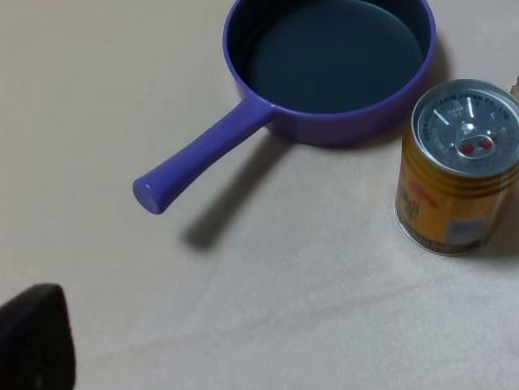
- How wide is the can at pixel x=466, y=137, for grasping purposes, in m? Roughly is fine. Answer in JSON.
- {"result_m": 0.06}
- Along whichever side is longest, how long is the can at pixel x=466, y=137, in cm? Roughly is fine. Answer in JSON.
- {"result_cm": 10}
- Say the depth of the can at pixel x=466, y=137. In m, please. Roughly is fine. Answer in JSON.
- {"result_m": 0.33}
